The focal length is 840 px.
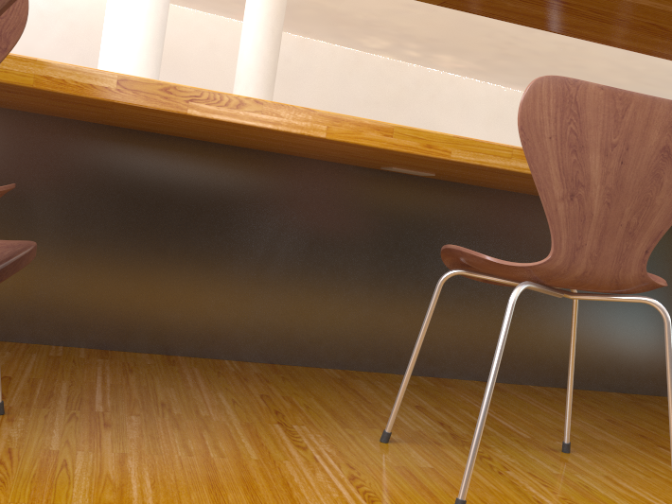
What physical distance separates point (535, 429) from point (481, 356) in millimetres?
511

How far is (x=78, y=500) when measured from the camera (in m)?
1.15

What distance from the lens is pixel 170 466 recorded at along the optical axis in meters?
1.34

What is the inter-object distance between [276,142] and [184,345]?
68cm

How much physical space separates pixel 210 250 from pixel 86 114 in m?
0.51

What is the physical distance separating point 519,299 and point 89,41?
870 cm

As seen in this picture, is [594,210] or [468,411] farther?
[468,411]

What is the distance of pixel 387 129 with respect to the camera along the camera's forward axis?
5.00 ft

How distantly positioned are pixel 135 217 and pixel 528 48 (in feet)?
26.3

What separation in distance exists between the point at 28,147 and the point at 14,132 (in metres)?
0.05

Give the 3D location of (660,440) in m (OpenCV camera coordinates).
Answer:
(0.78, 0.45, 1.99)

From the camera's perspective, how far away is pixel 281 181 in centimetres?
222

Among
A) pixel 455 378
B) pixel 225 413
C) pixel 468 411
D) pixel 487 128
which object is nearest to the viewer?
pixel 225 413

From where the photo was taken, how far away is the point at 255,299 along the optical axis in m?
2.23

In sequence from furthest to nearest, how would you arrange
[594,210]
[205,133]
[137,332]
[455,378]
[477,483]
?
1. [455,378]
2. [137,332]
3. [205,133]
4. [477,483]
5. [594,210]

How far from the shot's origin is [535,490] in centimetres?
147

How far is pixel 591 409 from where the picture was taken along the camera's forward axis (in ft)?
7.33

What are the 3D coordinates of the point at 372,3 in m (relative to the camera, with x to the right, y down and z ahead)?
(0.38, -2.61, 8.71)

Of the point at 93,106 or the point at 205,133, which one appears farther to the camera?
the point at 205,133

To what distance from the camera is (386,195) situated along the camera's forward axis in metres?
2.30

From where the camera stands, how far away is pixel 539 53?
31.1ft

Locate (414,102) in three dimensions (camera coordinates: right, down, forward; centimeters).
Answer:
(104, -200, 1111)

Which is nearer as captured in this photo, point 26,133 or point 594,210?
point 594,210
